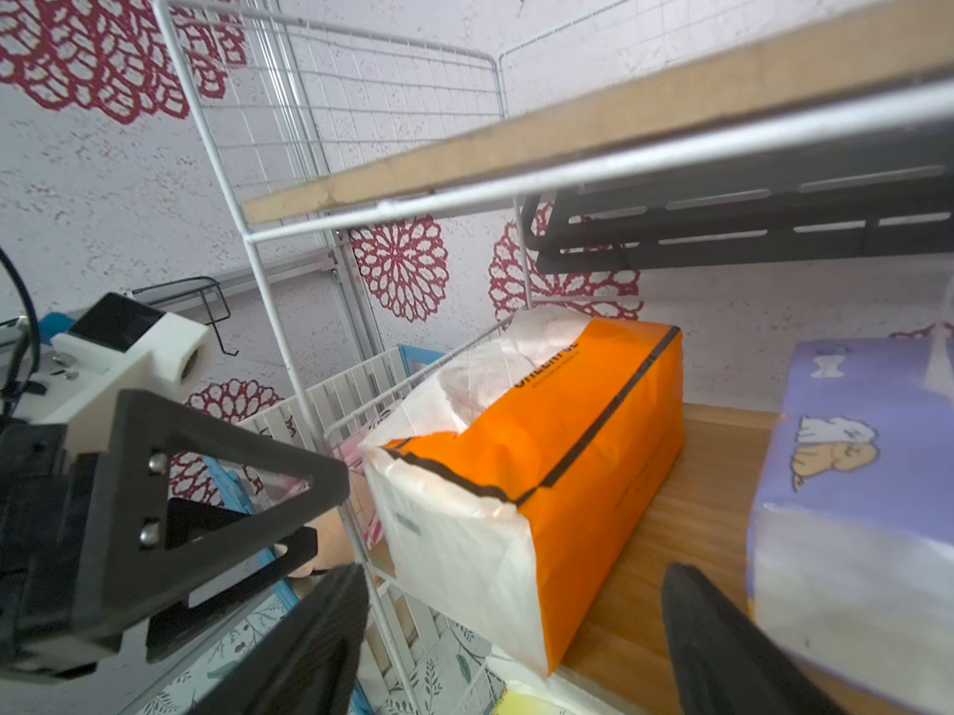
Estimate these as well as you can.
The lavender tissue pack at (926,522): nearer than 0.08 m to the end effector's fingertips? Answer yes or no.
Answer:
no
